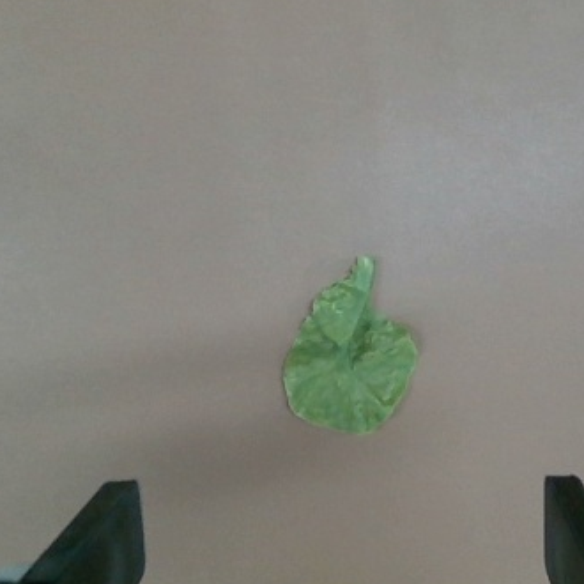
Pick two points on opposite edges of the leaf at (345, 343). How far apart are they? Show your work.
True size: about 10.2 cm
Endpoints: (303, 322), (409, 375)
Size in the image = sqrt((409 - 303)^2 + (375 - 322)^2) = 119 px
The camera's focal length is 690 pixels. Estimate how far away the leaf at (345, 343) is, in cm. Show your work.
Depth = focal length * true size / size in the image = 690 * 10.2 / 119 = 59.1 cm
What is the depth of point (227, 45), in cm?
59.2
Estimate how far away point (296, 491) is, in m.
0.590
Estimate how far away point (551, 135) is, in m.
0.593
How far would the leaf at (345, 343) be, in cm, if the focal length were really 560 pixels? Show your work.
Depth = focal length * true size / size in the image = 560 * 10.2 / 119 = 48.0 cm
